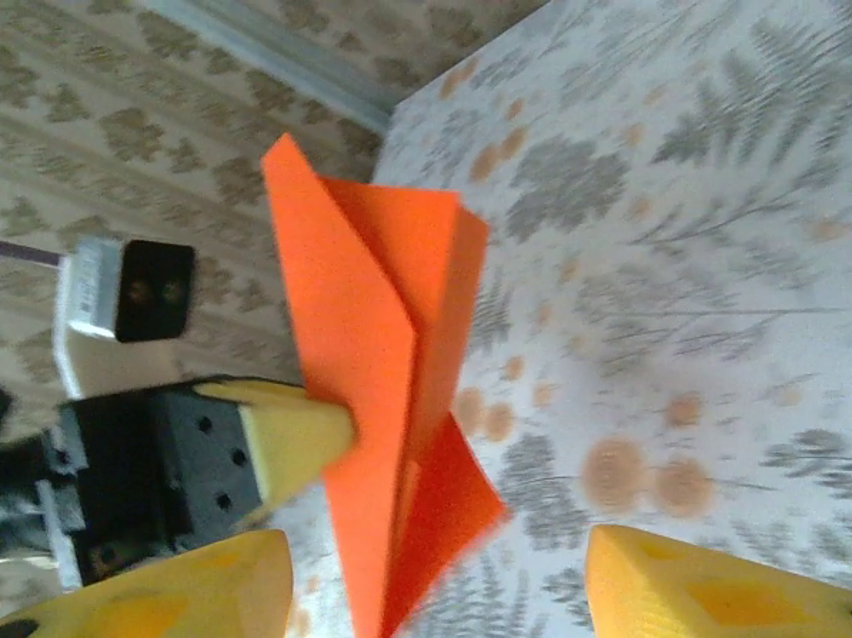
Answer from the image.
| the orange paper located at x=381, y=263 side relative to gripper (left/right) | left |
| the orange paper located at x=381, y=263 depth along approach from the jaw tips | 12.7 cm |
